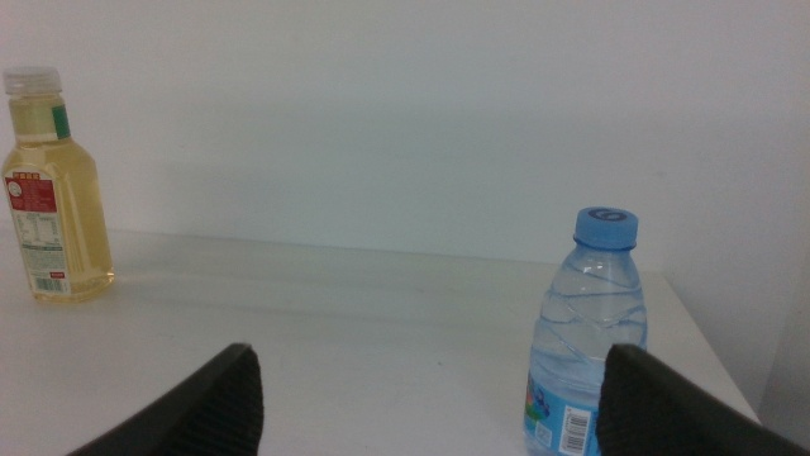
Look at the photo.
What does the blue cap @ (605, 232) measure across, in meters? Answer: 0.031
